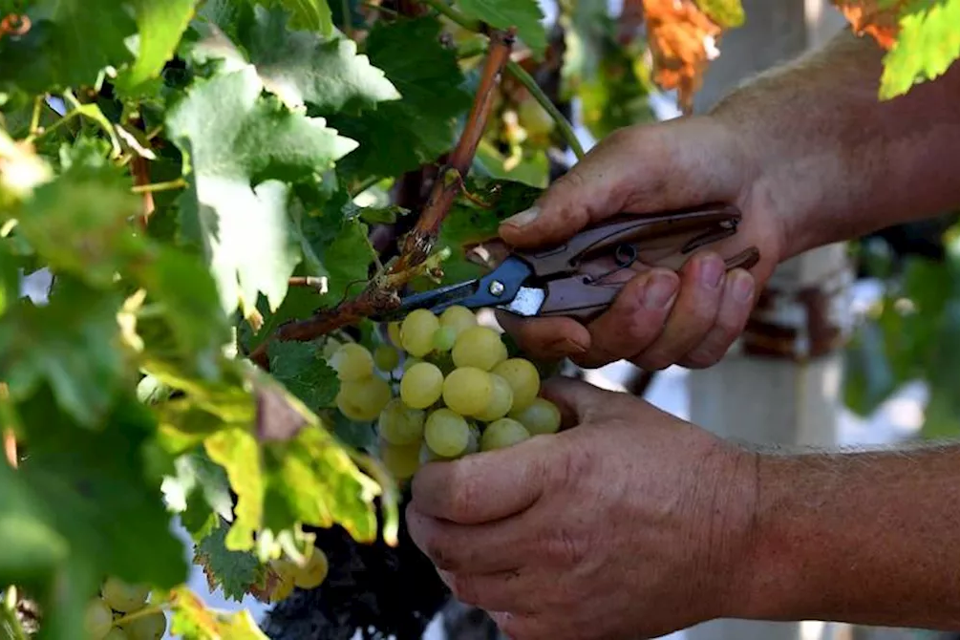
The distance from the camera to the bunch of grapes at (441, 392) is 104.9 centimeters.
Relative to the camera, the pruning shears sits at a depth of 117.1 centimeters.
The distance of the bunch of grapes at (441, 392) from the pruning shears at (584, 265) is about 16.2 centimeters.
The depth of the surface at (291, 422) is 73.5 centimeters.
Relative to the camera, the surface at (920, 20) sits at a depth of 98.6 centimeters.
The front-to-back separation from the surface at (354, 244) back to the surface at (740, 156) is 31.8 centimeters.
